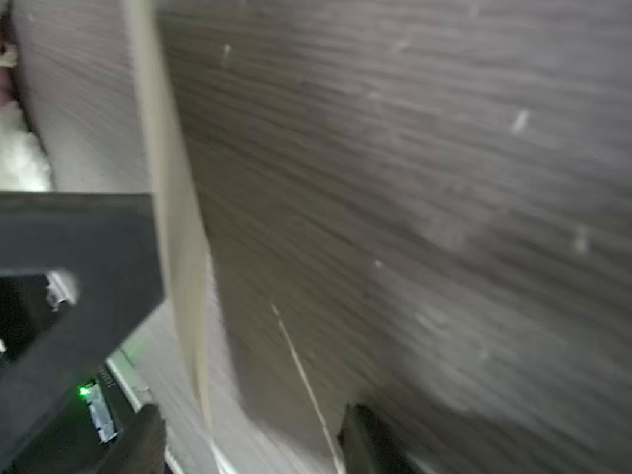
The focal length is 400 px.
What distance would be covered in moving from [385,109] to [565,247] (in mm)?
30

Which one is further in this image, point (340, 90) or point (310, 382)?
point (310, 382)

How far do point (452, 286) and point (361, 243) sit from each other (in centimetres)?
1.8

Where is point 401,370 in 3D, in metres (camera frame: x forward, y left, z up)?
(0.083, -0.016, -0.023)

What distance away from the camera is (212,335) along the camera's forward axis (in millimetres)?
140

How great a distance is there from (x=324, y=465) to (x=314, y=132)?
0.272ft

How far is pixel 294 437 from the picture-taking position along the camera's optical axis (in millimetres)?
121

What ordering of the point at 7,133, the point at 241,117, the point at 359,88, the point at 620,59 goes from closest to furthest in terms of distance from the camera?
the point at 620,59 → the point at 359,88 → the point at 241,117 → the point at 7,133

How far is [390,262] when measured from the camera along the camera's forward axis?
76mm

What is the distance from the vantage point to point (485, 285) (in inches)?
2.55

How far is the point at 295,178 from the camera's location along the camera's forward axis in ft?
0.282

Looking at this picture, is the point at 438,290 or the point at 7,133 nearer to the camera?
the point at 438,290

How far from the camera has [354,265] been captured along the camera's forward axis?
0.270 ft

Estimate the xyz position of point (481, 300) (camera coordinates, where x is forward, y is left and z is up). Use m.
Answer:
(0.066, -0.025, -0.009)

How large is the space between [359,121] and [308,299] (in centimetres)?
4.3

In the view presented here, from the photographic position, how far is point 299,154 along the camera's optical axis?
8.3 cm

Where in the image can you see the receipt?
(172, 180)

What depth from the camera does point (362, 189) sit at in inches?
2.93
